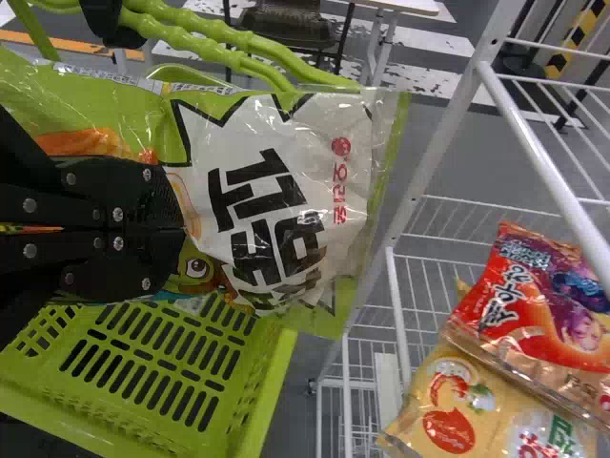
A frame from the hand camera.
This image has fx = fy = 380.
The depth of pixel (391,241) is fifty-two centimetres.
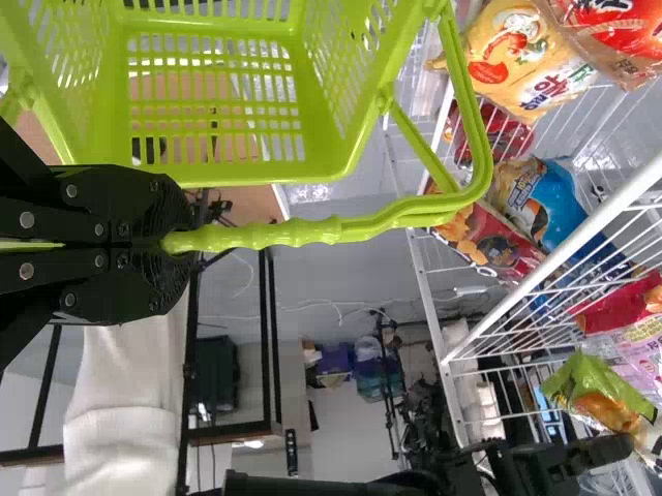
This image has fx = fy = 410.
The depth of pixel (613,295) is forty-four centimetres.
